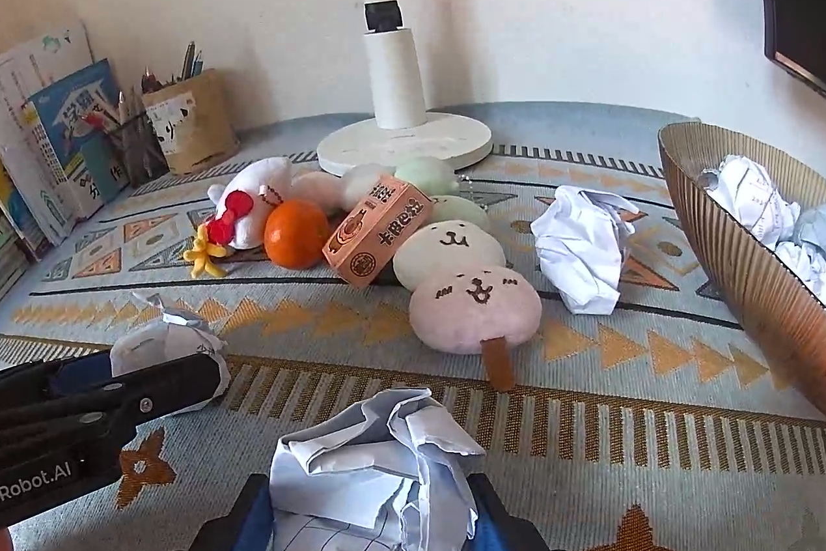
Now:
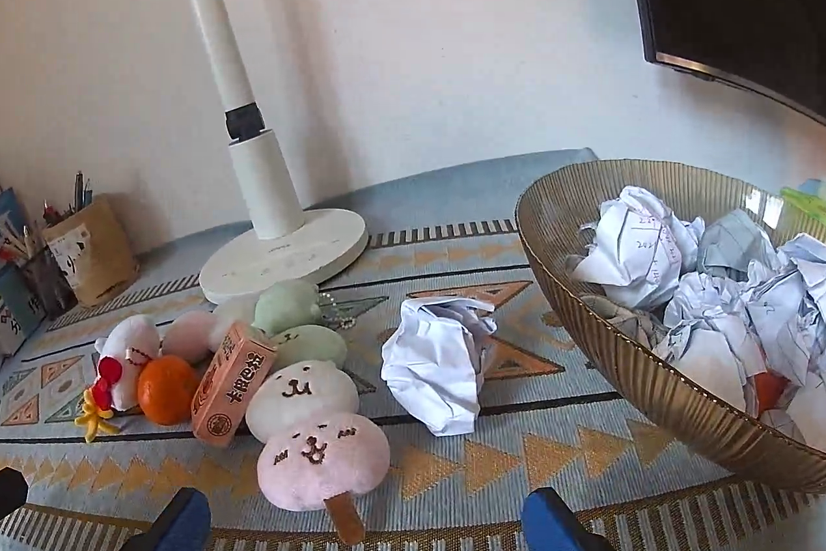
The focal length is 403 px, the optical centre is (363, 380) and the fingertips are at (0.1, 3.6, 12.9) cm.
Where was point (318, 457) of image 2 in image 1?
[483, 297]
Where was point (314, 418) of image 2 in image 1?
[475, 266]
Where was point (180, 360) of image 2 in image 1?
[315, 206]
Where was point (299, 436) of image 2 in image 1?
[463, 276]
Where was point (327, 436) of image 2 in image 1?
[491, 280]
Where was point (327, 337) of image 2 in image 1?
[473, 208]
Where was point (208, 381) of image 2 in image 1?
[354, 223]
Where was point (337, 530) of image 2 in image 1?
[486, 376]
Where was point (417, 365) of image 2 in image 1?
[572, 241]
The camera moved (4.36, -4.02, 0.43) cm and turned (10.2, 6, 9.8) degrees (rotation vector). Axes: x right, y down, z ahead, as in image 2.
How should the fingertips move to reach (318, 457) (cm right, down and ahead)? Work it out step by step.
Match in image 1: (483, 297)
Lens distortion: small
Without the rotation = (483, 297) rotated by (-10.2, -6, -9.8) degrees = (427, 356)
Parallax in x = 427 - 318 = 109 px
Pixels from centre = 427 - 363 = 64 px
Depth = (focal length * move right - pixels from centre * move ahead) / parallax = (403 * 4.36 - 64 * 0.43) / 109 = (1757.08 - 27.52) / 109 = 1729.56 / 109 = 15.9 cm
Right of the camera = (x - centre x) * depth / focal length = (318 - 363) * 15.9 / 403 = -1.8 cm
Down from the camera = (y - centre y) * depth / focal length = (457 - 380) * 15.9 / 403 = 3.0 cm
From the fingertips = (right, down, depth) - fingertips = (-1.8, 3.0, 15.9) - (0.1, 3.6, 12.9) = (-1.9, -0.6, 3.0) cm
If I closed now, would that point be between the fingertips? no
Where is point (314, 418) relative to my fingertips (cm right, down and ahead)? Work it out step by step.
Match in image 1: (475, 266)
Lens distortion: small
Without the rotation = (475, 266) rotated by (-10.2, -6, -9.8) degrees = (414, 329)
Parallax in x = 414 - 314 = 100 px
Pixels from centre = 414 - 363 = 51 px
Depth = (focal length * move right - pixels from centre * move ahead) / parallax = (403 * 4.36 - 51 * 0.43) / 100 = (1757.08 - 21.93) / 100 = 1735.15 / 100 = 17.4 cm
Right of the camera = (x - centre x) * depth / focal length = (314 - 363) * 17.4 / 403 = -2.1 cm
Down from the camera = (y - centre y) * depth / focal length = (418 - 380) * 17.4 / 403 = 1.6 cm
From the fingertips = (right, down, depth) - fingertips = (-2.1, 1.6, 17.4) - (0.1, 3.6, 12.9) = (-2.2, -2.0, 4.5) cm
If I closed now, would that point be between the fingertips? no
